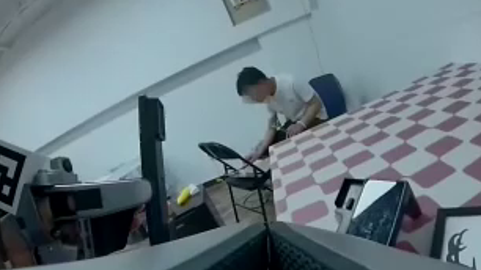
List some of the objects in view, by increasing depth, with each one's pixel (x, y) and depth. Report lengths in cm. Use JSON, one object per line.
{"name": "black office chair", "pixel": [250, 178], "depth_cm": 162.8}
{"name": "blue chair", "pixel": [327, 87], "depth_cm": 210.2}

